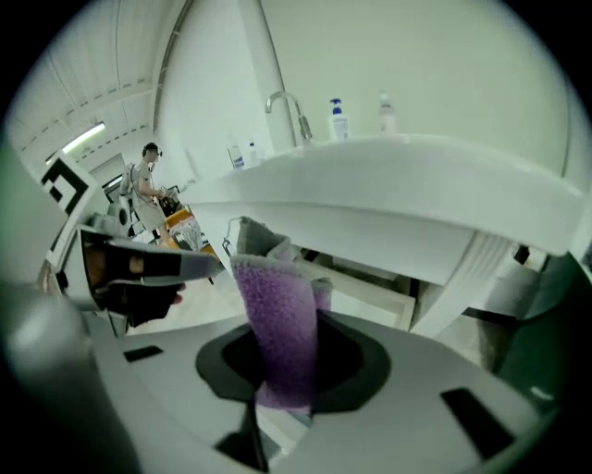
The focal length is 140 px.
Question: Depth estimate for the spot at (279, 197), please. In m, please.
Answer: 0.142m

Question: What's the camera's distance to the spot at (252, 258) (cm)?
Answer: 6.5cm

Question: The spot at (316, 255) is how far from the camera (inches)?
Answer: 15.8in

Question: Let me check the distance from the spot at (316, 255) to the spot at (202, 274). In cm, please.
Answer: 31.9cm

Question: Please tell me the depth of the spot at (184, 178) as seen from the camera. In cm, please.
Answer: 191.6cm

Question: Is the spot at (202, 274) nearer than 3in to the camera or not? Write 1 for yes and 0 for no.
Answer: 0

